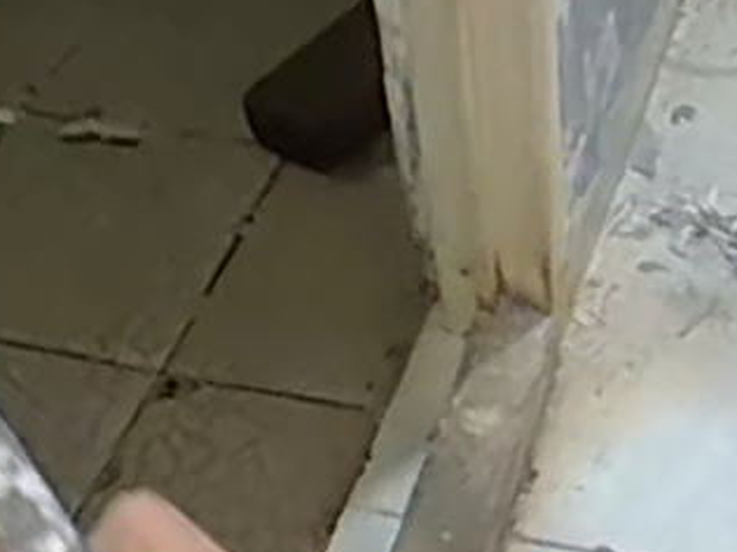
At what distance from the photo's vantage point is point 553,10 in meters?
0.994

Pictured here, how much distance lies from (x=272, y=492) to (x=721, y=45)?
2.180 ft

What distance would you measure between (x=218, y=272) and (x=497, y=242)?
1.047ft

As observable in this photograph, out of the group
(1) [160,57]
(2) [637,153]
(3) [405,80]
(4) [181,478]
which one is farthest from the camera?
(1) [160,57]

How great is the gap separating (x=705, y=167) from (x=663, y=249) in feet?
0.364

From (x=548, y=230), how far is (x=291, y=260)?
0.987ft

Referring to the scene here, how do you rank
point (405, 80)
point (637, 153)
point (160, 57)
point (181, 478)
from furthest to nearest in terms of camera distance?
point (160, 57) → point (637, 153) → point (181, 478) → point (405, 80)

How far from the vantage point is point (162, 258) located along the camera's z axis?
143.4 cm

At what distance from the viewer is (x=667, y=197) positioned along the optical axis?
4.254 feet

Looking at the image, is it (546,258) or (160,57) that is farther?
(160,57)

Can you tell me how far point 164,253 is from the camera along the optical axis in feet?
4.702

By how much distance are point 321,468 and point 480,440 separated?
166 millimetres

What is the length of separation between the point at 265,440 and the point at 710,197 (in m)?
0.450

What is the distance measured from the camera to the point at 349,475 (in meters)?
1.162

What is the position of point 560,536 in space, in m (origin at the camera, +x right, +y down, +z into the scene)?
(0.142, 0.194, 1.058)

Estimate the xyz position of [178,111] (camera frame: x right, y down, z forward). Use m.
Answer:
(-0.235, -0.206, 1.866)

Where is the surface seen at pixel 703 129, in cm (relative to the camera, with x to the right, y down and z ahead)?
(31.4, -13.8, 134.4)

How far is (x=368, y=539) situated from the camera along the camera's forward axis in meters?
1.088

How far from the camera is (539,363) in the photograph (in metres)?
1.125

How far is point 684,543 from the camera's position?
103.8cm

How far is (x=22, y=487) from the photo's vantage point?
36.9 centimetres

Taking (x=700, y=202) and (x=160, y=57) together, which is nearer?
(x=700, y=202)
